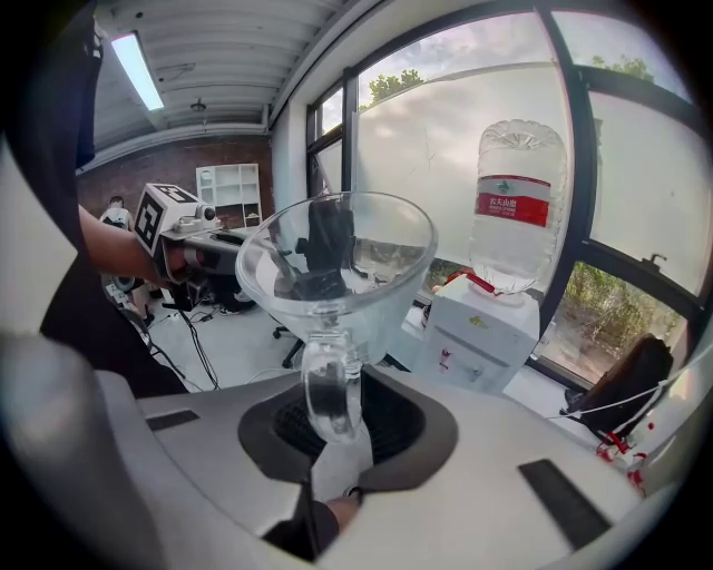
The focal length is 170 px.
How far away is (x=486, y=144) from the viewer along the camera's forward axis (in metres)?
0.30

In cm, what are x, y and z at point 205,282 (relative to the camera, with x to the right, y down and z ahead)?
(-20.3, 0.2, 17.9)

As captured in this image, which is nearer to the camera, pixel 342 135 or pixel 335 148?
pixel 342 135

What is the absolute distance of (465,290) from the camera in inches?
18.49

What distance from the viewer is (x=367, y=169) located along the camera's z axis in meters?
1.37

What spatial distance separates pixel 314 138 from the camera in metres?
1.90

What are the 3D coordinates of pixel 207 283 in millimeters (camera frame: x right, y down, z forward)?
(-203, 4, 183)

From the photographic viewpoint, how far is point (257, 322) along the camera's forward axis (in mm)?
1571

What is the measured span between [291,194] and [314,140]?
82.3cm

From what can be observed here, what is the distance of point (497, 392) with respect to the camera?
0.35 m

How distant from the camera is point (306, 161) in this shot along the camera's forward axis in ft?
6.77

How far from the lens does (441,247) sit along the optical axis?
3.501ft

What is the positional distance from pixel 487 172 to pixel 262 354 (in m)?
1.68

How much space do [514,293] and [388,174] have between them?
48.92 inches

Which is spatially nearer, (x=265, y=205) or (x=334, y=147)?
(x=334, y=147)

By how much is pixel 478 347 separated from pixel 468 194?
885 mm

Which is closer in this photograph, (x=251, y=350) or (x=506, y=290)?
(x=506, y=290)
